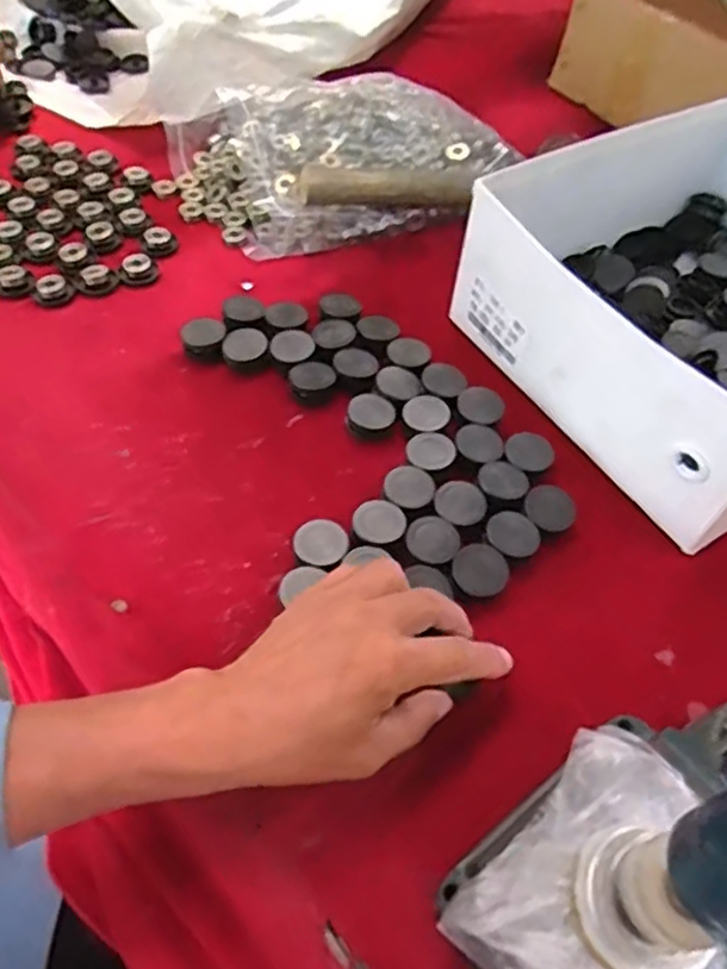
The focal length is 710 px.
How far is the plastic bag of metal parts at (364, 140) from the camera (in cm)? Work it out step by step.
Opposite edges: (177, 175), (495, 131)
Actual size ≈ 29.7 cm
Size in pixels = √((495 − 177)² + (175 − 131)²) = 321 px
Depth = focal length × actual size ÷ size in pixels = 710 × 29.7 ÷ 321 = 65.7 cm
